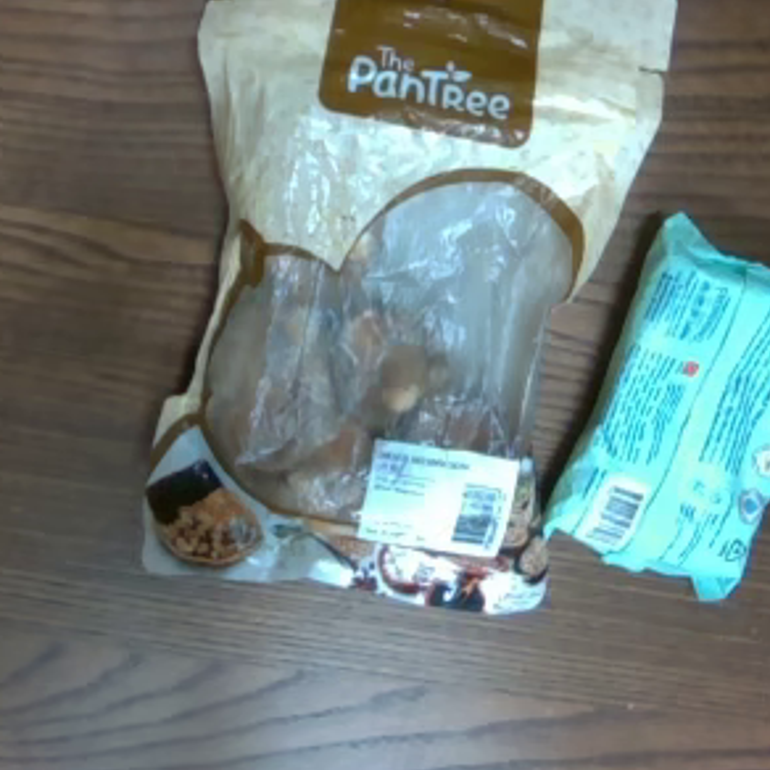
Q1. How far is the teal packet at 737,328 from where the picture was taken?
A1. 29.2 centimetres

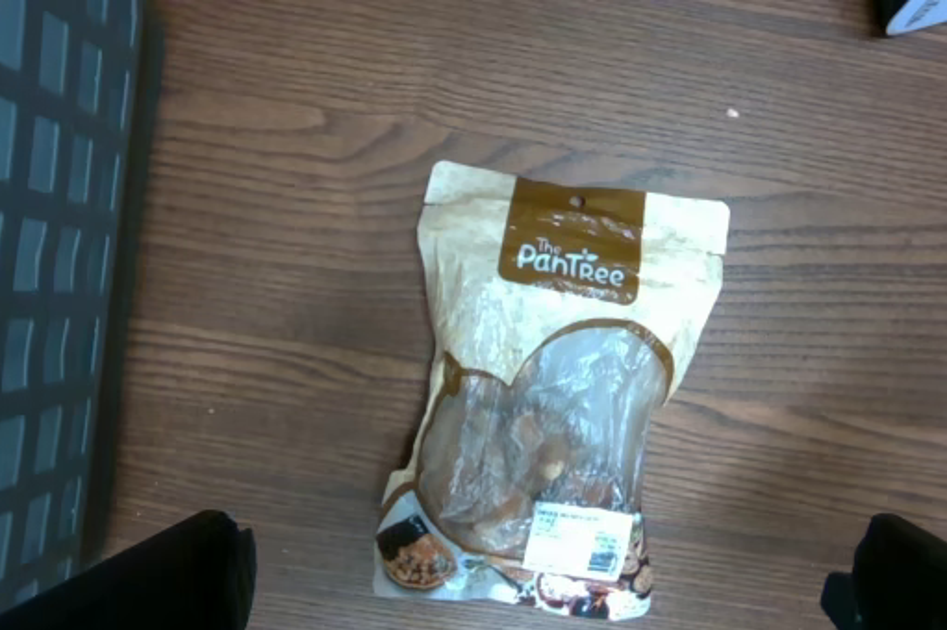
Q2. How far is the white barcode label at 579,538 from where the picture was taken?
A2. 29.5 centimetres

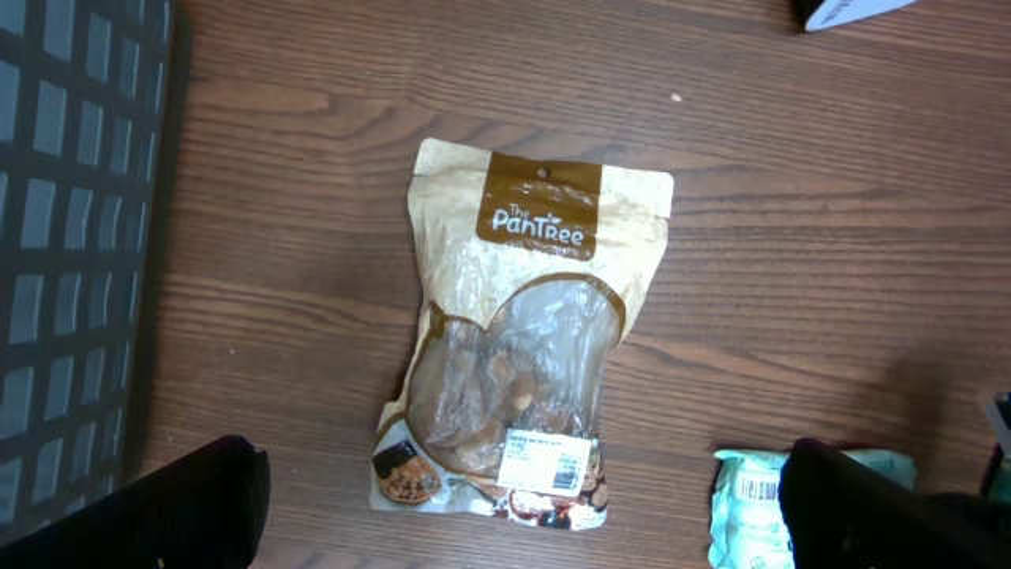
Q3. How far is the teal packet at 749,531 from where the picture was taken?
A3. 31.4 centimetres

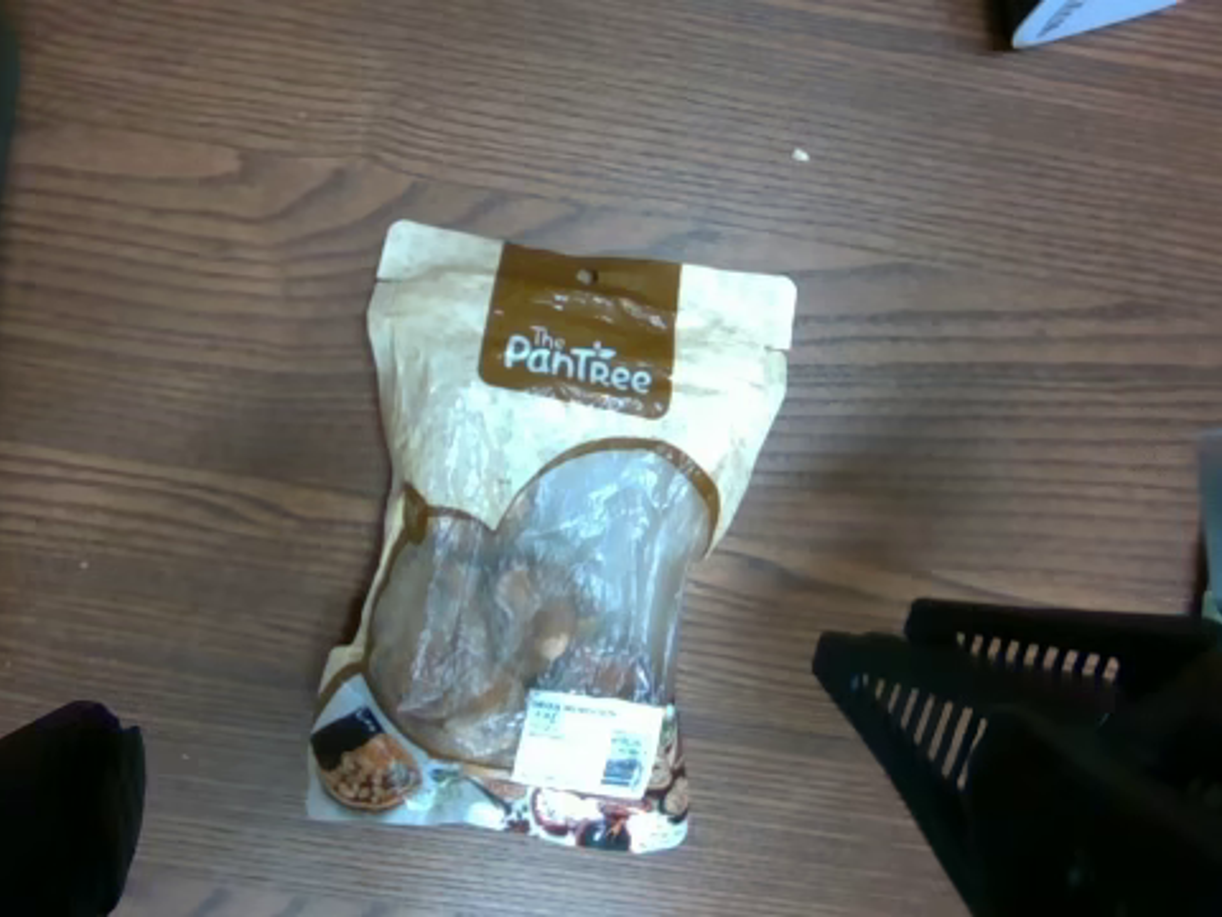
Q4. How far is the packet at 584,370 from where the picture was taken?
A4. 29.7 centimetres

